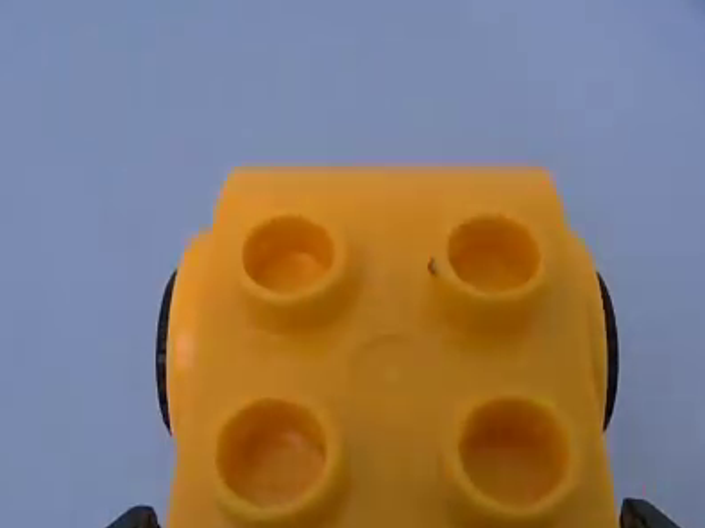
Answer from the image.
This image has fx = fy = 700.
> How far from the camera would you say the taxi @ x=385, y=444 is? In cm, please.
Around 6.9cm.
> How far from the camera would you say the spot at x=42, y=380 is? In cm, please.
Around 18.0cm.
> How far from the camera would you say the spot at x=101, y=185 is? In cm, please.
Around 20.4cm.
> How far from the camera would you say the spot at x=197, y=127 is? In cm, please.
Around 21.1cm.
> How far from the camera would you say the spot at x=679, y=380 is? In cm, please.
Around 17.3cm.
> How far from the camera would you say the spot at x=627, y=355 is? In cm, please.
Around 17.6cm.
